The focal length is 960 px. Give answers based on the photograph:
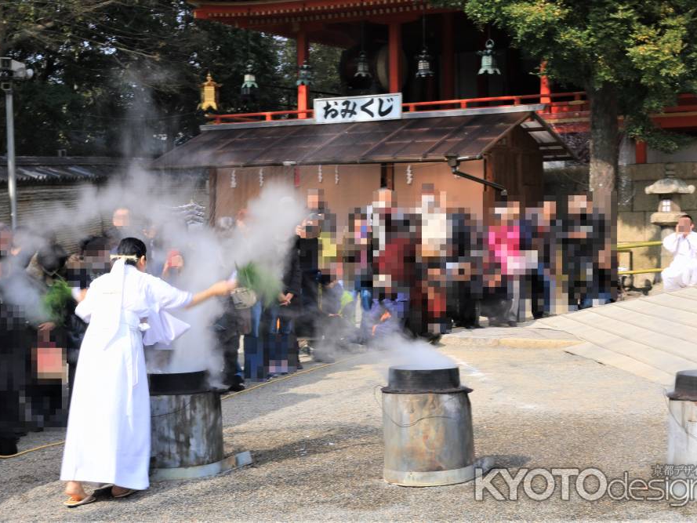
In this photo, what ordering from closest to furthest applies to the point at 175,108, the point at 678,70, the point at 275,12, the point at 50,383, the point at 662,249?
the point at 50,383 < the point at 678,70 < the point at 662,249 < the point at 275,12 < the point at 175,108

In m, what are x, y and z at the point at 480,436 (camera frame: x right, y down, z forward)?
(0.96, 1.28, 7.03)

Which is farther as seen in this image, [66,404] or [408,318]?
[408,318]

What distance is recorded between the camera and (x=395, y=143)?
18011mm

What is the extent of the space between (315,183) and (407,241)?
886 cm

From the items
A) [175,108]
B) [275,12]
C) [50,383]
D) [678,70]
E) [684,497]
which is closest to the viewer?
[684,497]

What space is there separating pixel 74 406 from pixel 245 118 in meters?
16.8

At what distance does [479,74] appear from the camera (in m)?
20.3

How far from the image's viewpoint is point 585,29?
14.4 metres

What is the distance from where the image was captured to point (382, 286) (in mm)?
10622

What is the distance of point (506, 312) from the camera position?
1242 cm

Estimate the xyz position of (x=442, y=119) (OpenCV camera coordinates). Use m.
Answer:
(1.82, -2.75, 18.55)

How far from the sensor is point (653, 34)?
13.8 metres

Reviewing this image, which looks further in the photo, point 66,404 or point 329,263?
point 329,263

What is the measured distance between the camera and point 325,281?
10818 mm

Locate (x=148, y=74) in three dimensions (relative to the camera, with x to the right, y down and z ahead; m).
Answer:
(-4.91, -4.60, 23.45)

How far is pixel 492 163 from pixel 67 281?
1092 centimetres

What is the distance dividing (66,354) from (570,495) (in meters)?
4.86

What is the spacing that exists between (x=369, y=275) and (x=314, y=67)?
20.0m

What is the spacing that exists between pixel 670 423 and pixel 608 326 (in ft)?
19.1

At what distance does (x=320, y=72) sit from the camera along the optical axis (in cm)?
3001

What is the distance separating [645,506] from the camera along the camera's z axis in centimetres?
526

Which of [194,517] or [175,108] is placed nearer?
[194,517]
